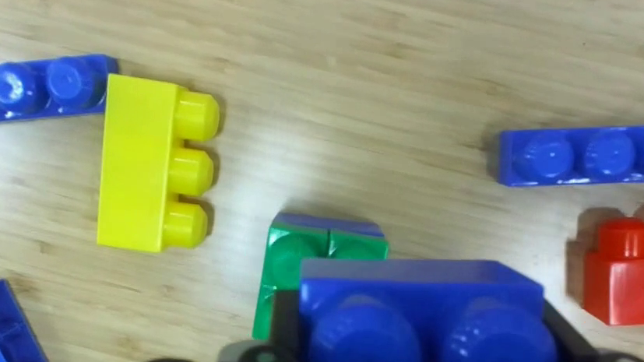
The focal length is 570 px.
Operator: Left or right: which way does the yellow brick at pixel (x=160, y=115) travel to reach the blue block at pixel (x=29, y=90) in this shot?
A. left
B. right
Robot: A
Operator: Quick check: is the yellow brick at pixel (x=160, y=115) narrow enough for fingers that open to 10 centimeters?
A. No
B. Yes
Robot: B
